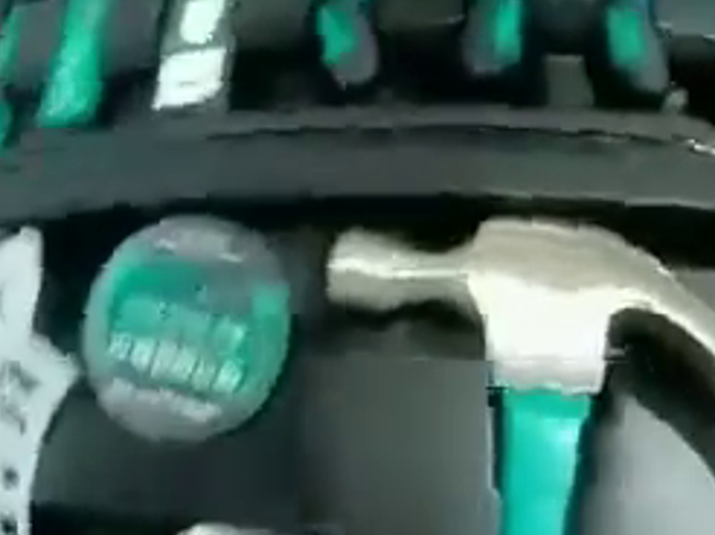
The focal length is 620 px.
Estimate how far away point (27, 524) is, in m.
0.152
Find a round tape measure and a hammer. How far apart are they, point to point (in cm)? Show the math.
Round tape measure: at (187, 330), depth ≈ 14.3 cm
Hammer: at (542, 286), depth ≈ 13.4 cm
Offset in the image plane ≈ 8.3 cm
Depth offset = 14.3 − 13.4 = 0.9 cm
Distance = √(offset in the image plane² + depth offset²) = √(8.3² + 0.9²) = 8.3 cm
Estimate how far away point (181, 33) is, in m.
0.163
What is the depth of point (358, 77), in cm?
15.0
